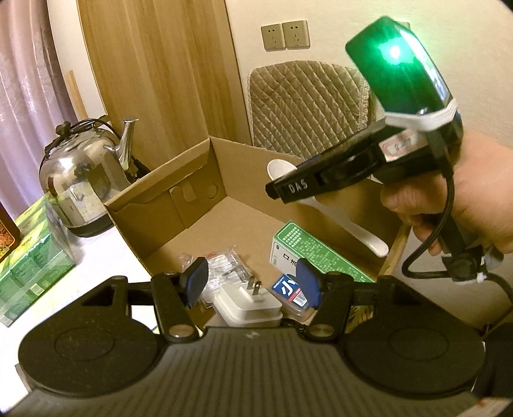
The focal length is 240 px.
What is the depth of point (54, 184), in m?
0.377
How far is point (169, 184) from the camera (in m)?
0.361
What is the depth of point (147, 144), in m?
0.639
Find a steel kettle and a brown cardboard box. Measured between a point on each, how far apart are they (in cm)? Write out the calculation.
Steel kettle: at (82, 168), depth ≈ 40.4 cm
Brown cardboard box: at (205, 201), depth ≈ 43.1 cm
Offset in the image plane ≈ 27.6 cm
Depth offset = 43.1 − 40.4 = 2.7 cm
Total distance = √(offset in the image plane² + depth offset²) = √(27.6² + 2.7²) = 27.7 cm
